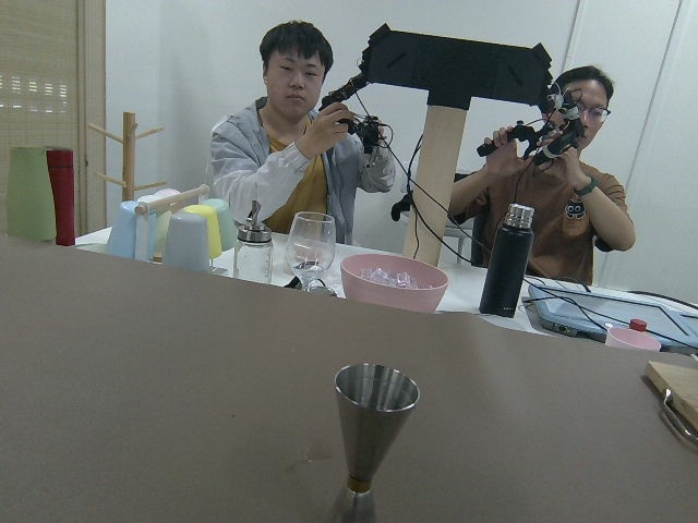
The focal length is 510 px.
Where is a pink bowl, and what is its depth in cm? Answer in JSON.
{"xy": [422, 300], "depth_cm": 83.6}
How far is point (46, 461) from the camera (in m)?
0.348
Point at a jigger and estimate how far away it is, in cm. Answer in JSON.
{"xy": [376, 397], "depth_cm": 29.8}
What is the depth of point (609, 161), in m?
2.415
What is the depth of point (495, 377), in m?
0.554
